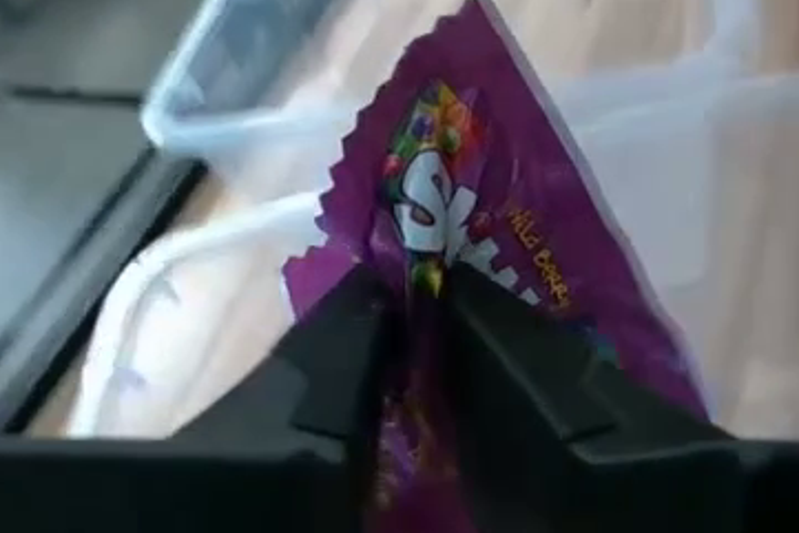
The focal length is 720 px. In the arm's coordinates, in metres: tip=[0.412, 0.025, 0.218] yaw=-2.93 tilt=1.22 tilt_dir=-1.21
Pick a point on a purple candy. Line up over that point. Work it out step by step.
Purple candy: at (494, 242)
Going straight down, the gripper lands at: (421, 297)
Gap right in the picture ≈ 0.013 m
Gap up in the picture ≈ 0.001 m
Picture right, in the arm's axes = (cos(yaw), sin(yaw)) = (cos(-2.93), sin(-2.93)) = (-0.978, -0.210)
Picture up, in the arm's axes = (-sin(yaw), cos(yaw)) = (0.210, -0.978)
Move = gap right × picture right + gap up × picture up = 0.013 × (-0.978, -0.210) + 0.001 × (0.210, -0.978) = (-0.013, -0.004) m
New position = tip + move = (0.412, 0.025) + (-0.013, -0.004) = (0.399, 0.021) m
Distance to move = √((-0.013)² + (-0.004)²) = 0.014 m
Lined up already (within 0.02 m)? 0.014 < 0.02, so yes
